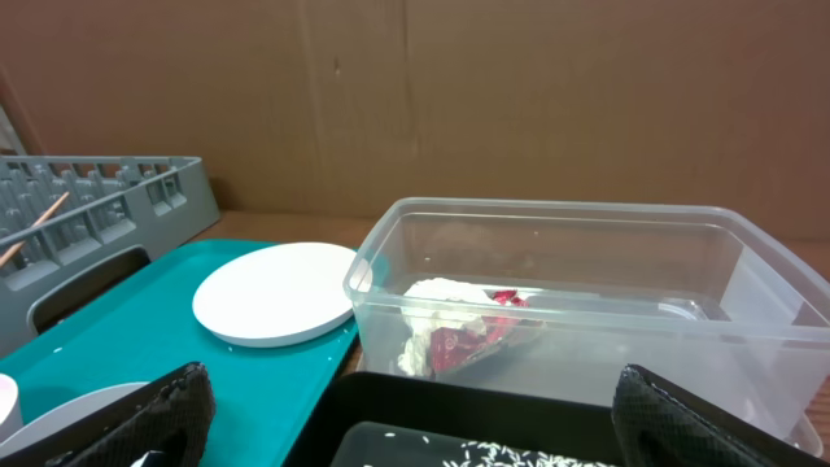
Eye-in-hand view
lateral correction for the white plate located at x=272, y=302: 14.9 cm left
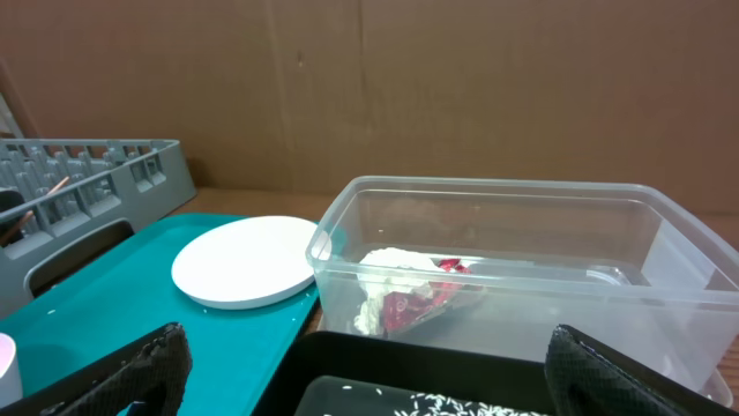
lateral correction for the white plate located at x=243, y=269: 15.0 cm left
